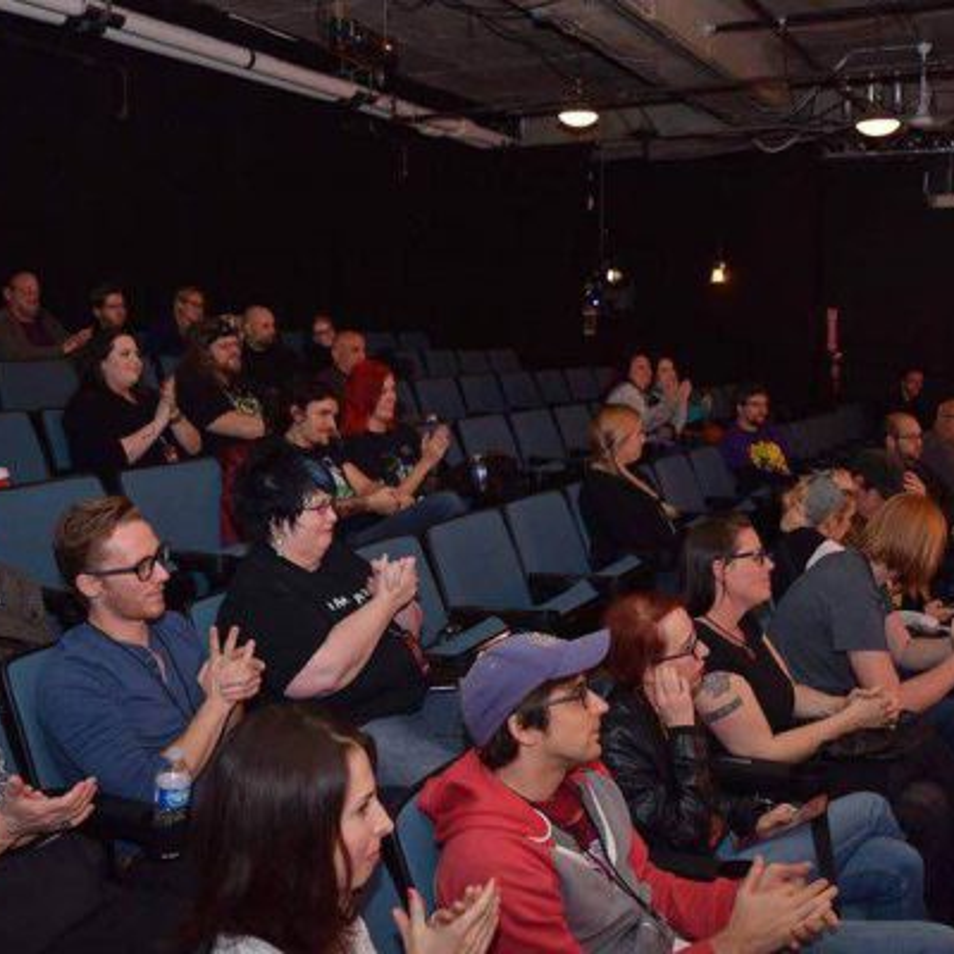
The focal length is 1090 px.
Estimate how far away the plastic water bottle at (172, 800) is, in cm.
199.6
